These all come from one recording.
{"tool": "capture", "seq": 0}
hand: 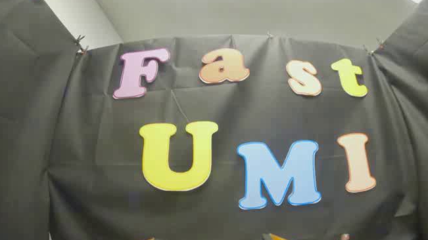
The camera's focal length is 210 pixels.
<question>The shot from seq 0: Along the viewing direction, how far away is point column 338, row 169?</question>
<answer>It's roughly 81.0 centimeters from the lens.</answer>
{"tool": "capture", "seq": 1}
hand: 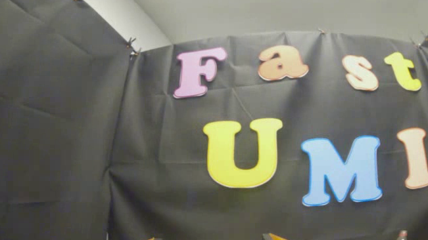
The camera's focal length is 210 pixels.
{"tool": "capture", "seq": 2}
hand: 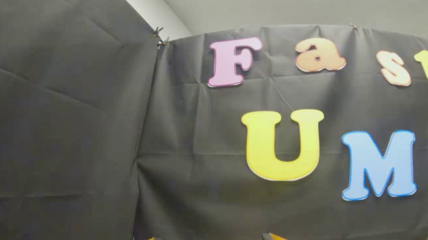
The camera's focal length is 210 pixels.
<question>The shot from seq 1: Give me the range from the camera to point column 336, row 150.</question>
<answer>79.1 centimeters from the camera.</answer>
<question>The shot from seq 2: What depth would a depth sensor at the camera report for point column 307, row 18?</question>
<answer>I'd estimate 236.2 centimeters.</answer>
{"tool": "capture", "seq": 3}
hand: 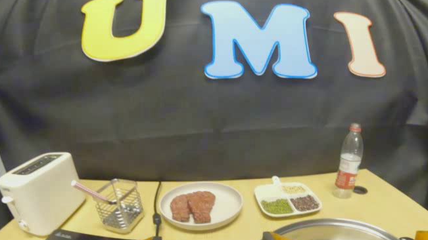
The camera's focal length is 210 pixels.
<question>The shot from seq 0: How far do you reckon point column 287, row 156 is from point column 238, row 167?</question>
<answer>I'd say 23.0 centimeters.</answer>
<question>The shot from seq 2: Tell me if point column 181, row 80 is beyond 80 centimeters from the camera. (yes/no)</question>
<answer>Yes</answer>
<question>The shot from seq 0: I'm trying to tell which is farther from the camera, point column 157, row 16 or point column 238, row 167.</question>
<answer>It's point column 157, row 16.</answer>
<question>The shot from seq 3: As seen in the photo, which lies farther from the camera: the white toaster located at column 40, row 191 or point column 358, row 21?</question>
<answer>The more distant is point column 358, row 21.</answer>
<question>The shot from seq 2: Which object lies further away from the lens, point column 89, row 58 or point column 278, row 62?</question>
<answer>Point column 278, row 62 is farther.</answer>
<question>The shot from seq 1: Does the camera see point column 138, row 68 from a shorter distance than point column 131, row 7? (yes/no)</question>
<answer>Yes</answer>
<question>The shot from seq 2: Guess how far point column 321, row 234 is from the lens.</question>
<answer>Its depth is about 63.4 centimeters.</answer>
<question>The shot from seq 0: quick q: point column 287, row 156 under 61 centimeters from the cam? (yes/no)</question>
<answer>No</answer>
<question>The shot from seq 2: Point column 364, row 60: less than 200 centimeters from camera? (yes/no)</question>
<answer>Yes</answer>
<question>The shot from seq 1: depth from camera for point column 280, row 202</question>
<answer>76.8 centimeters or so.</answer>
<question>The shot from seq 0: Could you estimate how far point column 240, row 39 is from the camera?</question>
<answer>The depth is 124.2 centimeters.</answer>
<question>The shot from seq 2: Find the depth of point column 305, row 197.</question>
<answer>It's about 72.5 centimeters away.</answer>
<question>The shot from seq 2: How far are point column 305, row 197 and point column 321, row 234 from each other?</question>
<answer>About 19.4 centimeters, straight-line.</answer>
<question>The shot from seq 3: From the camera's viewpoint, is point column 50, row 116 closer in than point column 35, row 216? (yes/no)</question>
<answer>No</answer>
